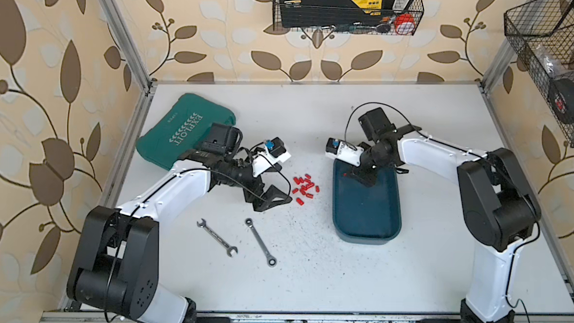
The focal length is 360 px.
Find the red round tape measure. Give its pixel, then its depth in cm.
(404, 23), 87.8 cm
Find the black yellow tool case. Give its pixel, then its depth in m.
(368, 3), 0.849 m
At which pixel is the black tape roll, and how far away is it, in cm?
(566, 100), 67.8 cm
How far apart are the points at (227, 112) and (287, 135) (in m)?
0.197
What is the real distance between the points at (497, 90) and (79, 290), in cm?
128.4
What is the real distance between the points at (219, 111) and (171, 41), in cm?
27.9
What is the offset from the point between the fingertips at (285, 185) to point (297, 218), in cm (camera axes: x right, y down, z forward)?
3.0, 10.3, 8.3
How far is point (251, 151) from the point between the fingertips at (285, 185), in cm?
14.3
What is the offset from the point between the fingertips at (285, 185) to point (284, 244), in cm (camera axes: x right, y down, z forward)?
-0.3, 15.4, 4.3
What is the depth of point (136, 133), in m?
1.131
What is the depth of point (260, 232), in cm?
90.5
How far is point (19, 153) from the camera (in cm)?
72.1
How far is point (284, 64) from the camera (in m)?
1.212
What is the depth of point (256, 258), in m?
0.864
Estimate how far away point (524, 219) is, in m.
0.530
